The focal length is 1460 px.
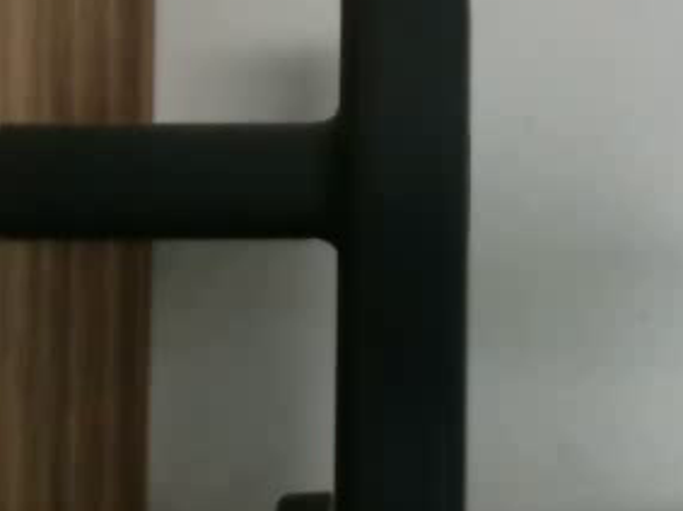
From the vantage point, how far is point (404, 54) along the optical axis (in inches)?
6.72

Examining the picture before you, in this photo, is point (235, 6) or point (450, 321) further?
point (235, 6)

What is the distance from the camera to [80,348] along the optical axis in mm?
213

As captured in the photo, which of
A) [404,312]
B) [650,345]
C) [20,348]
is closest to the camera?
[404,312]

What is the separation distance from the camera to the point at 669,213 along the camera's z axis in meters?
0.24

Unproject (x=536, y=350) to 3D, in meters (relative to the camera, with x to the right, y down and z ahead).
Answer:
(0.032, 0.016, 0.238)

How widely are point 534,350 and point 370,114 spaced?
80mm

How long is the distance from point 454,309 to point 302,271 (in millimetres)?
81

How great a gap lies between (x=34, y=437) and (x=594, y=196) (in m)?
0.10

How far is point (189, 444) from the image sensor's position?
0.805 ft

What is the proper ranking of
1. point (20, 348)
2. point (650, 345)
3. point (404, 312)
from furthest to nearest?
1. point (650, 345)
2. point (20, 348)
3. point (404, 312)

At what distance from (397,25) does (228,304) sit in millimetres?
87

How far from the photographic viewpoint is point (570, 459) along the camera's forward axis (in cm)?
23.5

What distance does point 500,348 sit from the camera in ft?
0.78

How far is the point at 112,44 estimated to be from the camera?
0.751 feet

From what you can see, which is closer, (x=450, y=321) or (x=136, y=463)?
(x=450, y=321)

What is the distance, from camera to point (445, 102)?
6.70 inches

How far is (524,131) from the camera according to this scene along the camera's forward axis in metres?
0.24

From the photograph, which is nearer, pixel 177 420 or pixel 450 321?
pixel 450 321

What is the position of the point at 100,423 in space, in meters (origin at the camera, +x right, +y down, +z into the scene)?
(-0.036, 0.025, 0.221)

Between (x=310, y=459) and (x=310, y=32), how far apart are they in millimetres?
72

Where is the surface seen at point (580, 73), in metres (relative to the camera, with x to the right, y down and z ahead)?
(0.039, -0.030, 0.241)

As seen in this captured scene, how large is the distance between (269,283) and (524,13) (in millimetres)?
62
